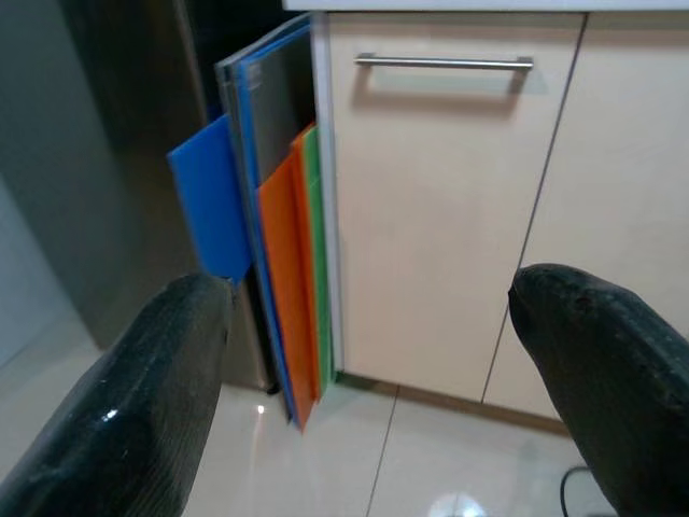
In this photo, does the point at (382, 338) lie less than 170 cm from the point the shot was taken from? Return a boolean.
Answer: True
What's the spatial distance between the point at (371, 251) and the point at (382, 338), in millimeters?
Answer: Roughly 181 mm.
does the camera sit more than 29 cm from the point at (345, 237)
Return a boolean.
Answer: True
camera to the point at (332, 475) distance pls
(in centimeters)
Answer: Roughly 79 cm.
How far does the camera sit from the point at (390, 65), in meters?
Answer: Roughly 0.48 m.
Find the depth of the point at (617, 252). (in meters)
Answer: Roughly 0.54 m.
